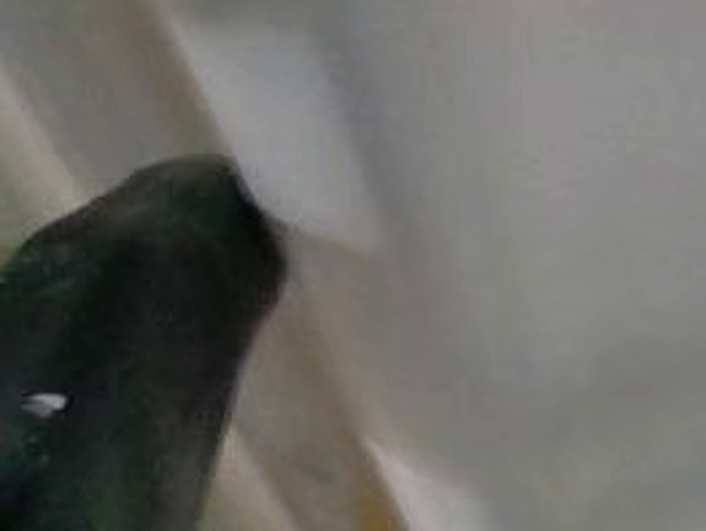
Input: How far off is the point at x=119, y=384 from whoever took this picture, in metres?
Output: 0.074m
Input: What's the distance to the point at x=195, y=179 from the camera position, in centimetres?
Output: 9.4cm
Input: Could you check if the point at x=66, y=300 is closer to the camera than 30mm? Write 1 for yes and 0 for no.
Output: 0
